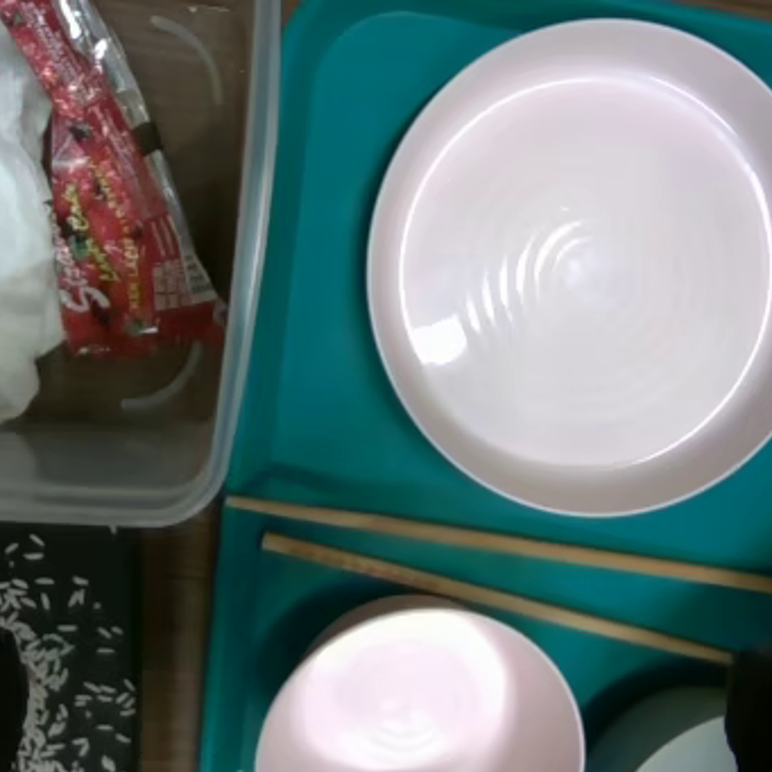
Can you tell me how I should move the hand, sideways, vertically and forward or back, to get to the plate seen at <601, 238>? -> 8.9 centimeters right, then 0.4 centimeters up, then 22.6 centimeters forward.
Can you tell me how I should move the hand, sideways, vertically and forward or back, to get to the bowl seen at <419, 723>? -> 1.7 centimeters right, then 18.0 centimeters down, then 14.7 centimeters forward.
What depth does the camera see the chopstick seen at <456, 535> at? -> About 30.0 centimeters.
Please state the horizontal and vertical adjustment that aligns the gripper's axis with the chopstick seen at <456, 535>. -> 3.1 centimeters right, then 10.6 centimeters down.
